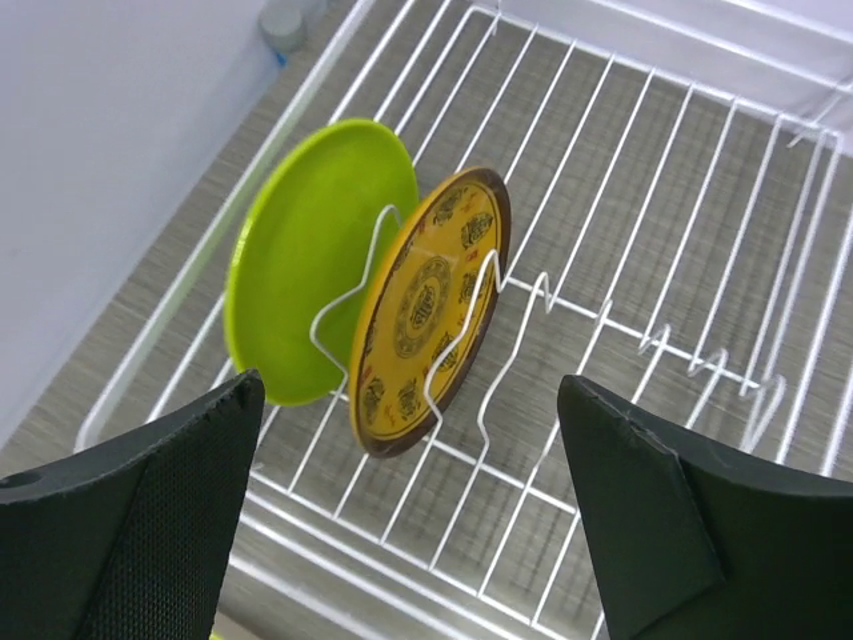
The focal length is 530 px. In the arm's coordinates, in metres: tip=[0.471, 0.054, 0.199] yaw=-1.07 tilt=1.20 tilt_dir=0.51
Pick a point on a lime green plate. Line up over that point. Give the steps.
Lime green plate: at (303, 243)
Going straight down, the gripper lands at: (422, 442)
Error right in the picture ≈ -0.056 m
Error up in the picture ≈ 0.087 m
Picture right, in the arm's axes = (cos(yaw), sin(yaw)) = (cos(-1.07), sin(-1.07)) = (0.480, -0.877)
Picture up, in the arm's axes = (-sin(yaw), cos(yaw)) = (0.877, 0.480)
Move = error right × picture right + error up × picture up = -0.056 × (0.480, -0.877) + 0.087 × (0.877, 0.480) = (0.049, 0.091) m
Goal = tip + move = (0.471, 0.054) + (0.049, 0.091) = (0.520, 0.145) m
Distance to move = √(0.049² + 0.091²) = 0.103 m
Lined up before the move (within 0.02 m)? 0.103 ≥ 0.02, so no
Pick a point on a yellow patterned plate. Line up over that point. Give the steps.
Yellow patterned plate: at (421, 290)
Going straight down, the gripper lands at: (422, 442)
Error right in the picture ≈ 0.000 m
Error up in the picture ≈ 0.067 m
Picture right, in the arm's axes = (cos(yaw), sin(yaw)) = (cos(-1.07), sin(-1.07)) = (0.480, -0.877)
Picture up, in the arm's axes = (-sin(yaw), cos(yaw)) = (0.877, 0.480)
Move = error right × picture right + error up × picture up = 0.000 × (0.480, -0.877) + 0.067 × (0.877, 0.480) = (0.059, 0.032) m
Goal = tip + move = (0.471, 0.054) + (0.059, 0.032) = (0.530, 0.086) m
Distance to move = √(0.059² + 0.032²) = 0.067 m
Lined up before the move (within 0.02 m)? 0.067 ≥ 0.02, so no
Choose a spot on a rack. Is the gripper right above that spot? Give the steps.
Rack: at (741, 374)
Going straight down, the gripper lands at: (422, 442)
Error right in the picture ≈ 0.198 m
Error up in the picture ≈ 0.043 m
Picture right, in the arm's axes = (cos(yaw), sin(yaw)) = (cos(-1.07), sin(-1.07)) = (0.480, -0.877)
Picture up, in the arm's axes = (-sin(yaw), cos(yaw)) = (0.877, 0.480)
Move = error right × picture right + error up × picture up = 0.198 × (0.480, -0.877) + 0.043 × (0.877, 0.480) = (0.133, -0.153) m
Goal = tip + move = (0.471, 0.054) + (0.133, -0.153) = (0.604, -0.099) m
Distance to move = √(0.133² + (-0.153)²) = 0.203 m
Lined up (within 0.02 m)? 0.203 ≥ 0.02, so no
